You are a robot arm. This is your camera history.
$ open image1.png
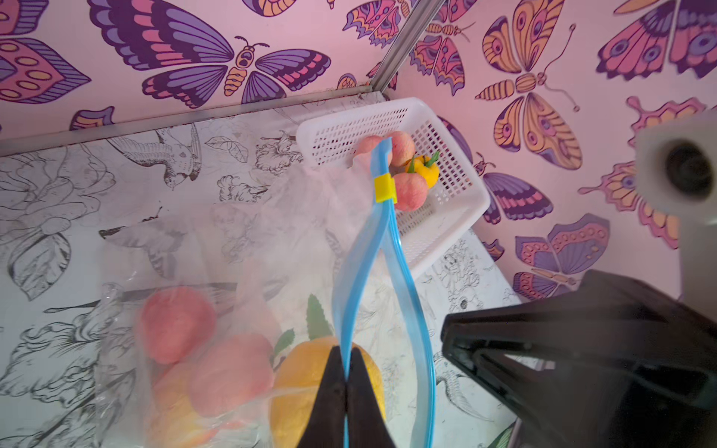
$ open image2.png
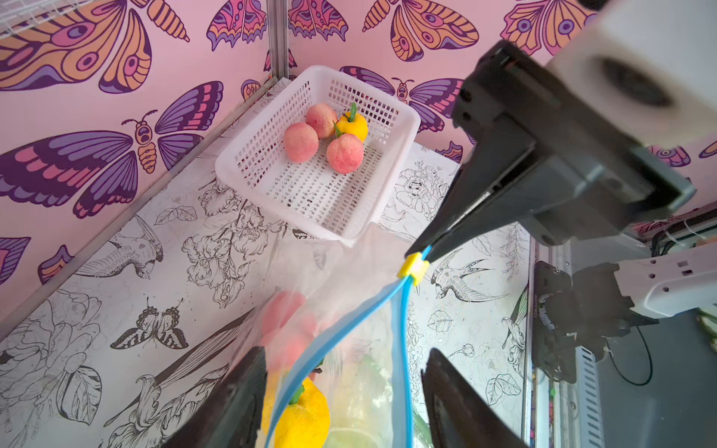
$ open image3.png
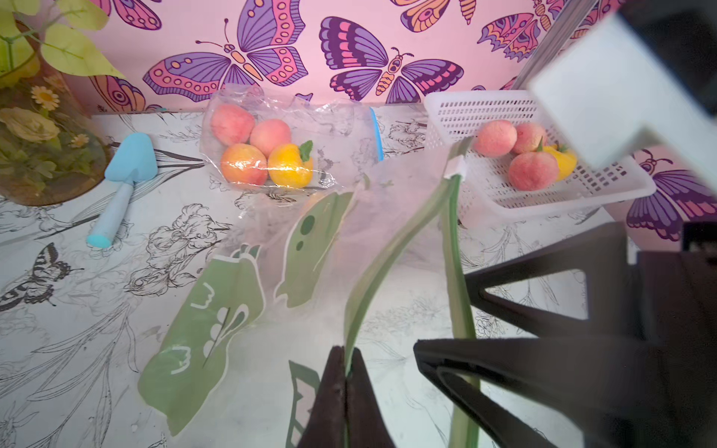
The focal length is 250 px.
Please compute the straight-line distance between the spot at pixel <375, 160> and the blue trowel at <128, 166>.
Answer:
Around 419 millimetres.
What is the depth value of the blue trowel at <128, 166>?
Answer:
Around 395 millimetres.
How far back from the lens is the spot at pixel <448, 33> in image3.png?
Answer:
Around 549 millimetres.
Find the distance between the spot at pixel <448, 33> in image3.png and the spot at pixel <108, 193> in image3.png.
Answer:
Around 700 millimetres.
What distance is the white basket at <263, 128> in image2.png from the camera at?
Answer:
Around 454 millimetres.
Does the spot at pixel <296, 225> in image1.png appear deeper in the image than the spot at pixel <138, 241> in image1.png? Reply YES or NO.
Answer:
YES.
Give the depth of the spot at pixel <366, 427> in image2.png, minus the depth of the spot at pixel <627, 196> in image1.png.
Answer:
-94 millimetres.
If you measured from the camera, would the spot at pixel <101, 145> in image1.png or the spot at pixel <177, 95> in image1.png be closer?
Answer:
The spot at pixel <101, 145> in image1.png.
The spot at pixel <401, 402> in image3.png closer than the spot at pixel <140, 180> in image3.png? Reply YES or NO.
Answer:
YES.
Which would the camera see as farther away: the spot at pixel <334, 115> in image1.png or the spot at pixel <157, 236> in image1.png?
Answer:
The spot at pixel <334, 115> in image1.png.
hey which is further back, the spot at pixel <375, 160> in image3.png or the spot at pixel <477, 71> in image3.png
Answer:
The spot at pixel <477, 71> in image3.png.
